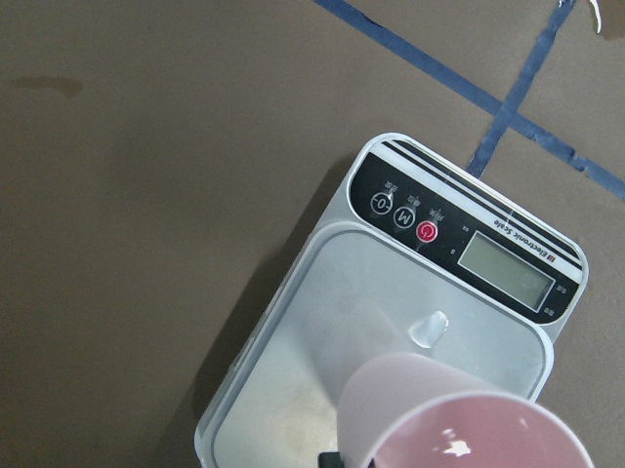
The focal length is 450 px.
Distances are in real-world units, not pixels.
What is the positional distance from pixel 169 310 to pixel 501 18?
25.7 centimetres

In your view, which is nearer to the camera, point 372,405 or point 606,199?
point 372,405

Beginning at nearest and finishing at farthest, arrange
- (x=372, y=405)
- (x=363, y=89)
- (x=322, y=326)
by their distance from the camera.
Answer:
(x=372, y=405)
(x=322, y=326)
(x=363, y=89)

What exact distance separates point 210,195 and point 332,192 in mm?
69

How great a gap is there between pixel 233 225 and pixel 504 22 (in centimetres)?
19.9

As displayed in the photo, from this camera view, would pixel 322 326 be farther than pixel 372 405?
Yes

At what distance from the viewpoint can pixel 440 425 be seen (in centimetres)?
20.3

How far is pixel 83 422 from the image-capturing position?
0.819 ft

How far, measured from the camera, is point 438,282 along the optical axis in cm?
24.4

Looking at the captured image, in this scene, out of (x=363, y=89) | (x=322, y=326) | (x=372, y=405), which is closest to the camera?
(x=372, y=405)

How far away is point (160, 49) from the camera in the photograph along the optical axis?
0.816 ft

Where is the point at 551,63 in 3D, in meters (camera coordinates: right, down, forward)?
(0.143, -0.104, 0.271)

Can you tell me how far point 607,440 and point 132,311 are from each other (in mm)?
299

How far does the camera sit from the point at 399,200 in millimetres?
245

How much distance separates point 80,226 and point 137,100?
0.247 ft

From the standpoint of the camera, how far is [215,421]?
238mm

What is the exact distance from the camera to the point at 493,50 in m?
0.268

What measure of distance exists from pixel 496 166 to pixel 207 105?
0.171 meters

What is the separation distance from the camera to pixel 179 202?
0.252 meters

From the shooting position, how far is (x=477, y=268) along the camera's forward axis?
24.9cm

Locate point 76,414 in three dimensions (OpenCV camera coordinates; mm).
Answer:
(-130, 98, 249)

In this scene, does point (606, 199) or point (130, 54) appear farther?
point (606, 199)

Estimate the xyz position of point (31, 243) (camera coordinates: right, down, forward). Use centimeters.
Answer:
(-15.2, 0.4, 24.5)
